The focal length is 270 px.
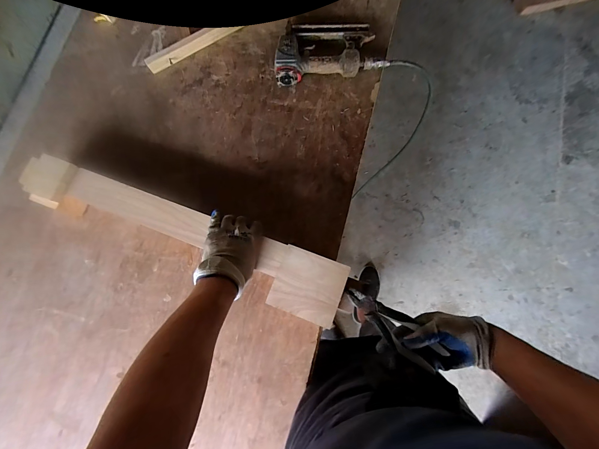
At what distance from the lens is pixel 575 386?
32.4 centimetres

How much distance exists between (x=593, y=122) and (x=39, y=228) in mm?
2096

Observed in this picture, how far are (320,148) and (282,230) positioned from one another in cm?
21.2

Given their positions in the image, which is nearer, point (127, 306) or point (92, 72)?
point (127, 306)

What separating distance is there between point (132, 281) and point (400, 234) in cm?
111.2

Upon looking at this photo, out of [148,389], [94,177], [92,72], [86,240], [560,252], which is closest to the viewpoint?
[148,389]

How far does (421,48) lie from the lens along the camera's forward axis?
1426 millimetres

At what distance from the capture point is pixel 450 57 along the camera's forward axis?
1369 millimetres

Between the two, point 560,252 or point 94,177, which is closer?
point 94,177

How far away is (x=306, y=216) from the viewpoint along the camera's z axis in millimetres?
585

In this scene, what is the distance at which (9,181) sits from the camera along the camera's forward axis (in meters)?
0.596

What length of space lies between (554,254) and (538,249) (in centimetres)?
6.4

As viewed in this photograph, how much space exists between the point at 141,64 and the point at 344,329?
1.201m

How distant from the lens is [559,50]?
4.346ft

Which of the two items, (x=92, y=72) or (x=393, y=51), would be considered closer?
(x=92, y=72)

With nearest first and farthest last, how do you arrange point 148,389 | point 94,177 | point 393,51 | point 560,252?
point 148,389, point 94,177, point 560,252, point 393,51

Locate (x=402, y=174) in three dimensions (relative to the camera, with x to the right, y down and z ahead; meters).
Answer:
(0.539, -0.259, 1.382)

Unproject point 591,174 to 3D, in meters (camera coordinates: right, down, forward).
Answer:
(1.307, -0.223, 1.185)

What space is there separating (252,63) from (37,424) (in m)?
0.926

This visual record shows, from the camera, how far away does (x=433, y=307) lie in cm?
120.6

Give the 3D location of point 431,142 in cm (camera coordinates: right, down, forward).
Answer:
(66.0, -40.8, 132.3)

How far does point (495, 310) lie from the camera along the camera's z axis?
116.3 cm

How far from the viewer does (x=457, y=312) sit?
1.190 meters
